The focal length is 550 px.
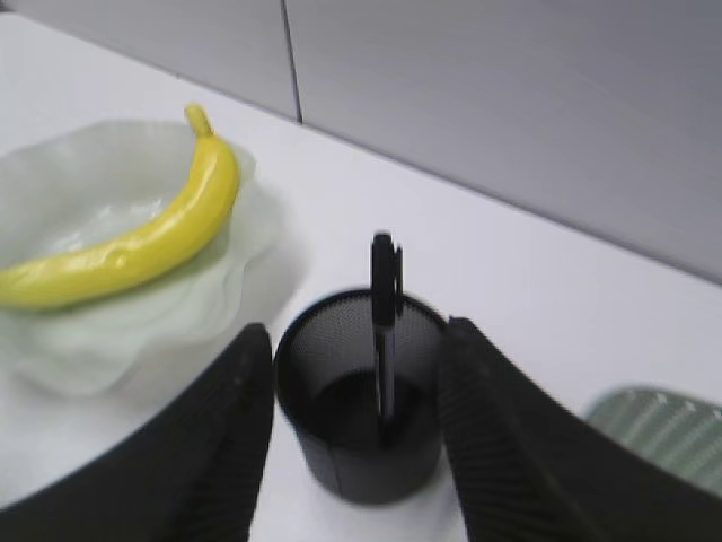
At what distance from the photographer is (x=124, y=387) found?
322mm

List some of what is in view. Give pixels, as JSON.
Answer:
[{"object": "pen holder", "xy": [361, 452]}]

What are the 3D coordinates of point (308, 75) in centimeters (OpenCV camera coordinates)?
(-4.4, -14.1, 44.6)

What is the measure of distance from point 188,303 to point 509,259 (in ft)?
0.718

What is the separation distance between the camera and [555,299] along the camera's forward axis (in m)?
0.364

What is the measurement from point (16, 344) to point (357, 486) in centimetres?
22.7

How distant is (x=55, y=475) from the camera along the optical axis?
29.6cm

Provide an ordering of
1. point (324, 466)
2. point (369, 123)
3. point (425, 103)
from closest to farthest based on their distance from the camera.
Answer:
point (324, 466) < point (425, 103) < point (369, 123)

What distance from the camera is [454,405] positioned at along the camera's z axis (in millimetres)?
107

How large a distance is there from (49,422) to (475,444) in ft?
0.978

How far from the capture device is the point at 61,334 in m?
0.349

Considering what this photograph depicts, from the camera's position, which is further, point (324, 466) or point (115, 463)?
point (324, 466)

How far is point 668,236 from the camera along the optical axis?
1.231 feet

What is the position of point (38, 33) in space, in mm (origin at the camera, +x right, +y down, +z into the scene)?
(-343, -230, 590)

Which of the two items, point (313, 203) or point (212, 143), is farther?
point (313, 203)

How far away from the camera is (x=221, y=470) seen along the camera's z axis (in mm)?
81

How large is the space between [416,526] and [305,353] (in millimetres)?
103

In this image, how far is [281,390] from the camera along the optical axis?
0.233m
